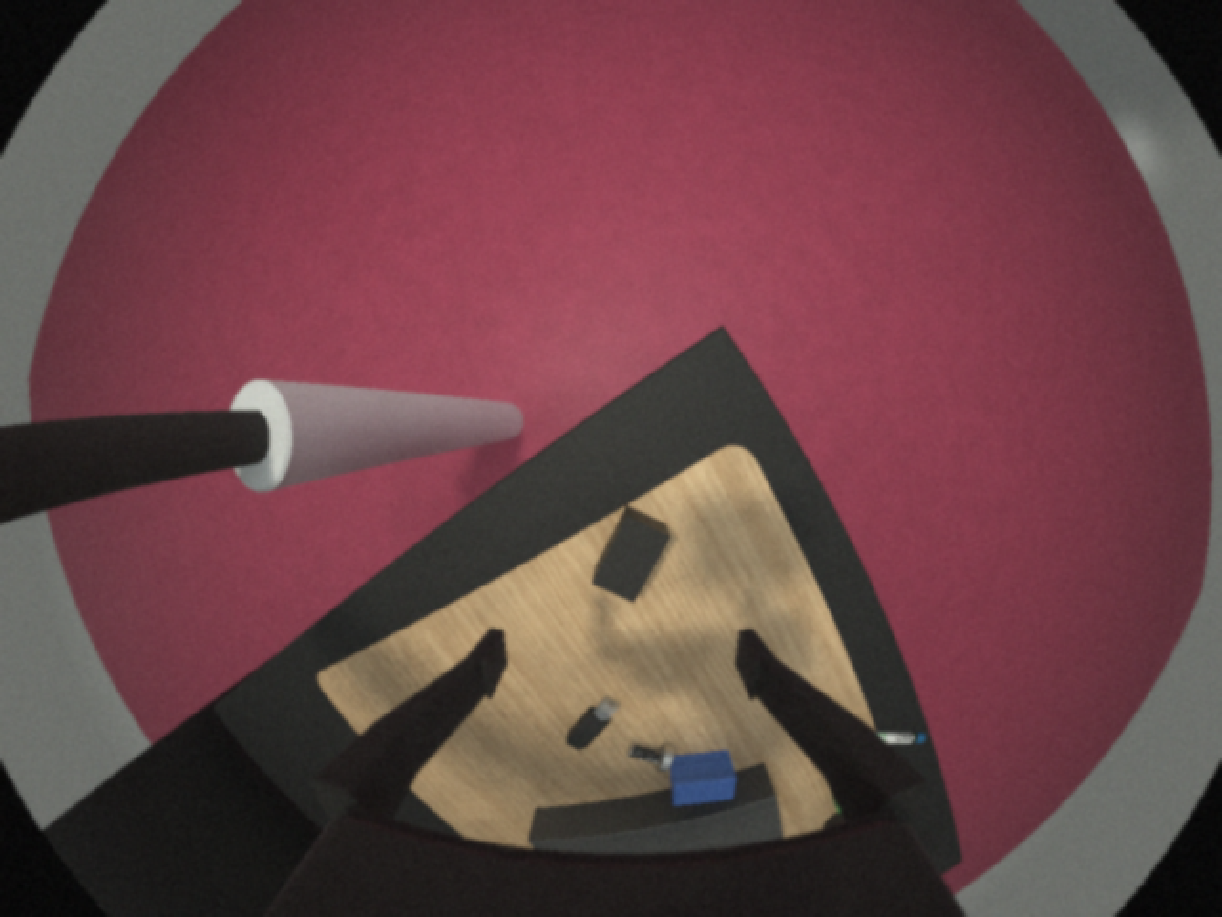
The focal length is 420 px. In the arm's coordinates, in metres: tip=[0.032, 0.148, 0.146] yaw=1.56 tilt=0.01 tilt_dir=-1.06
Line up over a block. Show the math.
Block: at (631, 554)
Spot straight below the gripper: (623, 557)
Gap right in the image ~ 0.004 m
Gap up in the image ~ 0.001 m
Image right, in the arm's axes = (cos(yaw), sin(yaw)) = (cos(1.56), sin(1.56)) = (0.011, 1.000)
Image up, in the arm's axes = (-sin(yaw), cos(yaw)) = (-1.000, 0.011)
Move = gap right * image right + gap up * image up = 0.004 * (0.011, 1.000) + 0.001 * (-1.000, 0.011) = (-0.001, 0.004) m
Goal = tip + move = (0.032, 0.148) + (-0.001, 0.004) = (0.031, 0.152) m
Distance to move = sqrt((-0.001)**2 + 0.004**2) = 0.004 m
Lined up to begin with (within 0.02 m)? 0.004 < 0.02, so yes
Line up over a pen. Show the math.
Pen: at (902, 738)
Spot straight below the gripper: (623, 557)
Gap right in the image ~ 0.265 m
Gap up in the image ~ -0.209 m
Image right, in the arm's axes = (cos(yaw), sin(yaw)) = (cos(1.56), sin(1.56)) = (0.011, 1.000)
Image up, in the arm's axes = (-sin(yaw), cos(yaw)) = (-1.000, 0.011)
Move = gap right * image right + gap up * image up = 0.265 * (0.011, 1.000) + (-0.209) * (-1.000, 0.011) = (0.212, 0.263) m
Goal = tip + move = (0.032, 0.148) + (0.212, 0.263) = (0.244, 0.411) m
Distance to move = sqrt(0.212**2 + 0.263**2) = 0.338 m
Lined up to begin with (within 0.02 m)? 0.338 >= 0.02, so no
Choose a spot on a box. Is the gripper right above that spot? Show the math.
Box: at (663, 820)
Spot straight below the gripper: (623, 557)
Gap right in the image ~ 0.035 m
Gap up in the image ~ -0.238 m
Image right, in the arm's axes = (cos(yaw), sin(yaw)) = (cos(1.56), sin(1.56)) = (0.011, 1.000)
Image up, in the arm's axes = (-sin(yaw), cos(yaw)) = (-1.000, 0.011)
Move = gap right * image right + gap up * image up = 0.035 * (0.011, 1.000) + (-0.238) * (-1.000, 0.011) = (0.238, 0.032) m
Goal = tip + move = (0.032, 0.148) + (0.238, 0.032) = (0.270, 0.180) m
Distance to move = sqrt(0.238**2 + 0.032**2) = 0.240 m
Lined up (within 0.02 m)? 0.240 >= 0.02, so no
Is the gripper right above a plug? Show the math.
Plug: at (590, 725)
Spot straight below the gripper: (623, 557)
Gap right in the image ~ -0.022 m
Gap up in the image ~ -0.141 m
Image right, in the arm's axes = (cos(yaw), sin(yaw)) = (cos(1.56), sin(1.56)) = (0.011, 1.000)
Image up, in the arm's axes = (-sin(yaw), cos(yaw)) = (-1.000, 0.011)
Move = gap right * image right + gap up * image up = -0.022 * (0.011, 1.000) + (-0.141) * (-1.000, 0.011) = (0.141, -0.024) m
Goal = tip + move = (0.032, 0.148) + (0.141, -0.024) = (0.173, 0.124) m
Distance to move = sqrt(0.141**2 + (-0.024)**2) = 0.143 m
Lined up (within 0.02 m)? 0.143 >= 0.02, so no
